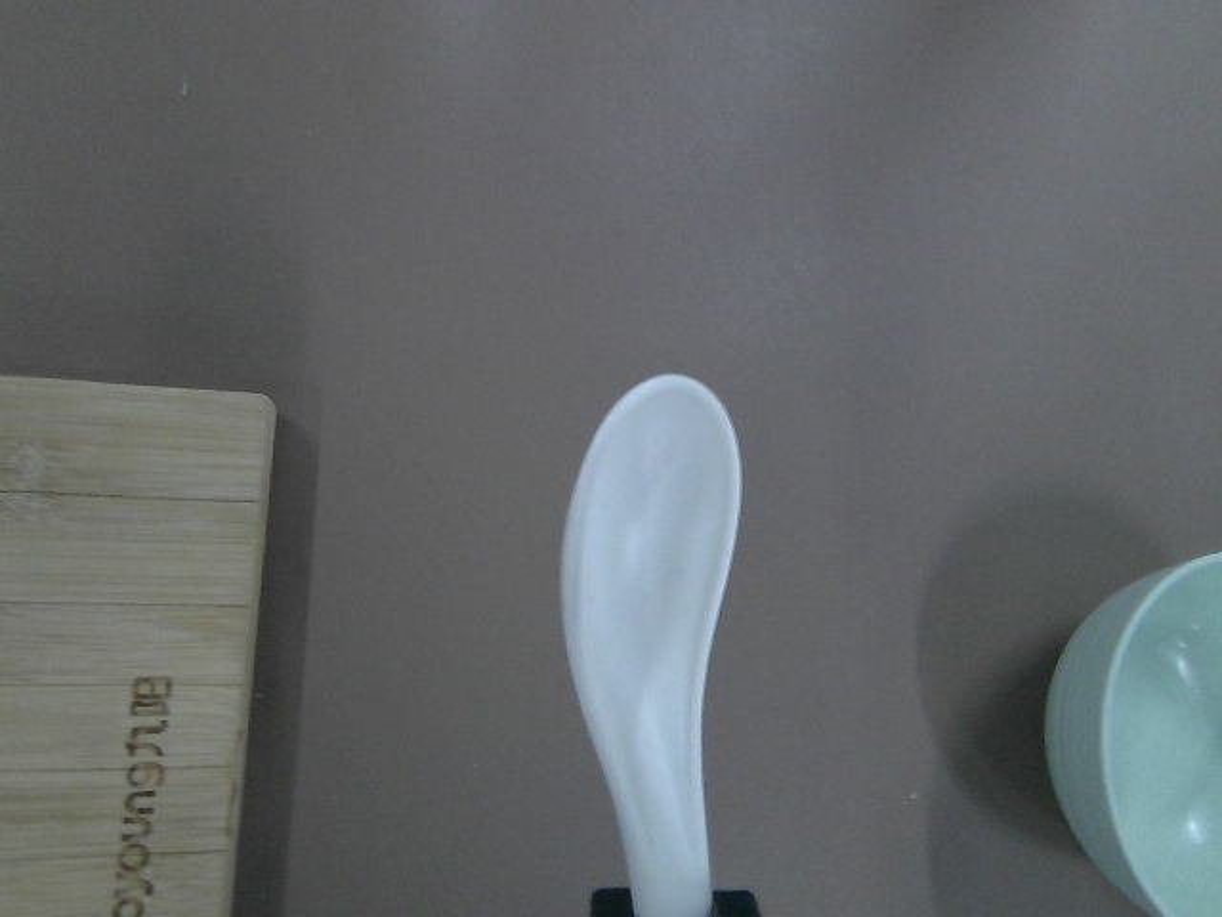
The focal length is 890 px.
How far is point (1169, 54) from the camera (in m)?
0.423
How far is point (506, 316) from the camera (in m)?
0.311
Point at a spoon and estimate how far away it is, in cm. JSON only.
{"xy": [652, 526], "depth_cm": 17.3}
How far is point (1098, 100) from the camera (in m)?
0.405
